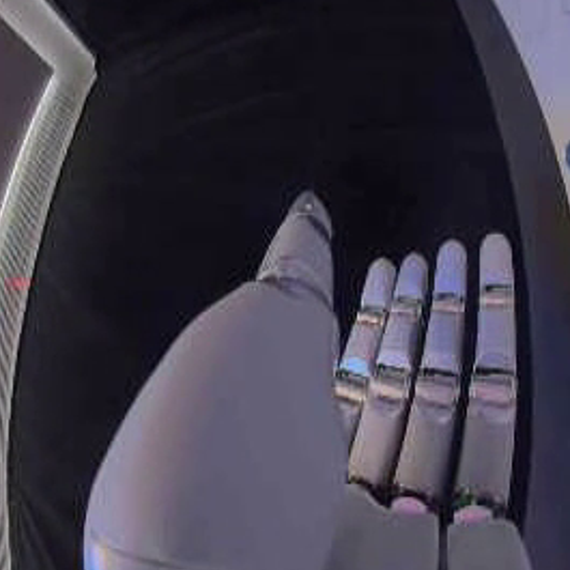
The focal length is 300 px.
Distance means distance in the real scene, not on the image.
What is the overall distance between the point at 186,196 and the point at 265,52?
447 mm

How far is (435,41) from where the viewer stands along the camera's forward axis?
610mm

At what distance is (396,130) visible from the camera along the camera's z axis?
57.0 centimetres

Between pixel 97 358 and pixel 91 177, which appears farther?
pixel 91 177

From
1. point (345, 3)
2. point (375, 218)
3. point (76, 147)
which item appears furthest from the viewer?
point (76, 147)

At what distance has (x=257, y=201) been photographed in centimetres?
66.8

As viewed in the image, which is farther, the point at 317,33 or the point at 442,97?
the point at 317,33

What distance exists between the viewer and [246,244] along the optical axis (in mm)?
646

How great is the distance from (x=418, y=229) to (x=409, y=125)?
0.620 ft

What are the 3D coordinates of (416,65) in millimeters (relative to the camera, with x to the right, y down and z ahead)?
(313, -429, 596)

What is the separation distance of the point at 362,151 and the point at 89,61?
1448mm

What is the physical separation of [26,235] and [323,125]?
1.175 meters

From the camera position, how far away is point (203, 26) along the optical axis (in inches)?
38.20

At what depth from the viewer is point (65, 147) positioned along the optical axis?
1.065 m

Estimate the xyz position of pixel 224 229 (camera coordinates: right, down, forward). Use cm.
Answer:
(-14.1, -10.7, 67.8)

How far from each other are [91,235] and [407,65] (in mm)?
1004

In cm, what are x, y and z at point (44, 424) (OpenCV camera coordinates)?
(-79.7, 35.3, 71.8)

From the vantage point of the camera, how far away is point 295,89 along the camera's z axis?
0.730m

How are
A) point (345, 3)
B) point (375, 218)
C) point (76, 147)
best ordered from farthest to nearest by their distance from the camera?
point (76, 147) > point (345, 3) > point (375, 218)

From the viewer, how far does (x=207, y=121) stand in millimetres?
803

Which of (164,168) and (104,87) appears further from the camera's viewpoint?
(104,87)

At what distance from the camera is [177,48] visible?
3.216 feet

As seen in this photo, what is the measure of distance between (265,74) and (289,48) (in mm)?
105
